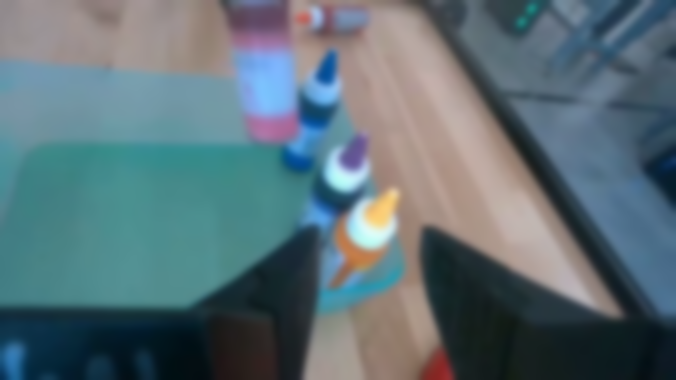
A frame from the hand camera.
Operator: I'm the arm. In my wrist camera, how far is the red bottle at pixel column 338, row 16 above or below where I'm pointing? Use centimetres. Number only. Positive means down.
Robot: -11.2
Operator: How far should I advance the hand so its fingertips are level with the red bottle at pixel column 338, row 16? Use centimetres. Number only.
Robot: 42.6
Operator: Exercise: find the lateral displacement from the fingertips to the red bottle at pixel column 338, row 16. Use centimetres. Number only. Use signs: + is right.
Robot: -1.0
